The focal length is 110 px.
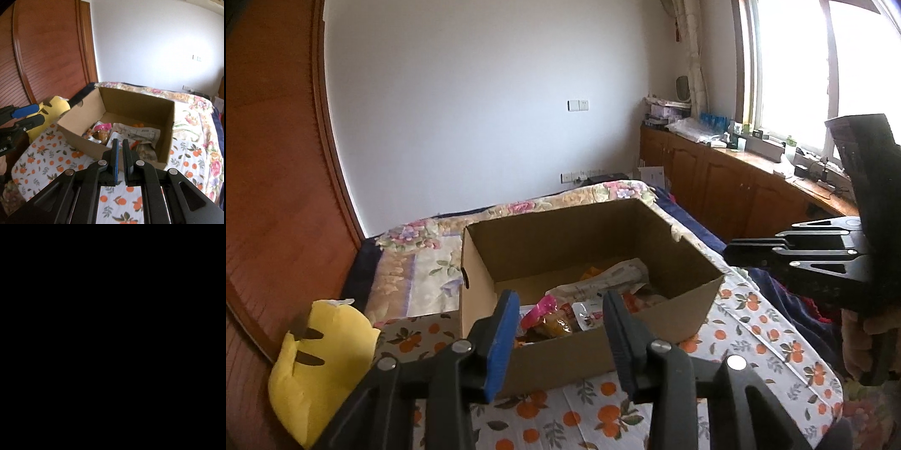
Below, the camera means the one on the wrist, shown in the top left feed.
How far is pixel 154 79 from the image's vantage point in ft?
5.92

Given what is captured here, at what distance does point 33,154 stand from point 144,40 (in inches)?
77.81

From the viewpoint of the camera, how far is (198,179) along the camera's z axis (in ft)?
0.63

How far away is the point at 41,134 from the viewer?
413 mm

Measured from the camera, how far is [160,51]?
144.4 cm

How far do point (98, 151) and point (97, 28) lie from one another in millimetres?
2228

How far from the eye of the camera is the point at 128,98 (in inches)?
15.50

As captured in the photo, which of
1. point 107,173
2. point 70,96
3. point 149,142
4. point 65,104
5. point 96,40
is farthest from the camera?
point 96,40

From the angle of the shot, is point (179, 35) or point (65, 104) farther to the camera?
point (179, 35)

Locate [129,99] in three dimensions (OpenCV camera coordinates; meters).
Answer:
(0.066, -0.046, 0.394)

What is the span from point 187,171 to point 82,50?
1273 mm

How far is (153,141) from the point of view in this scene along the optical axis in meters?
0.31

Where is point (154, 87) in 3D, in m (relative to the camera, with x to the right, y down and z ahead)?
(0.809, -0.474, 1.898)

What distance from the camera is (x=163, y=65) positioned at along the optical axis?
1.57m

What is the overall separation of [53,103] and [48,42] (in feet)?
1.74

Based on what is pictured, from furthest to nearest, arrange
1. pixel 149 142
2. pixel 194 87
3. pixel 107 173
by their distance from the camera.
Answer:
pixel 194 87
pixel 149 142
pixel 107 173

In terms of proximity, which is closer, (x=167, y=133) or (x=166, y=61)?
(x=167, y=133)

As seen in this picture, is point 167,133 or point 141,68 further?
point 141,68

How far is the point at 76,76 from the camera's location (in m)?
1.05

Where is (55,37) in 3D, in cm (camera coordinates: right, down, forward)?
(-50.1, -64.5, 66.3)

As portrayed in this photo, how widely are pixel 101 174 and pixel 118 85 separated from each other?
1.27 metres

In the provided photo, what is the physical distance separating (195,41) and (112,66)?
5.441ft

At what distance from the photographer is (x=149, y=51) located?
1.53 metres
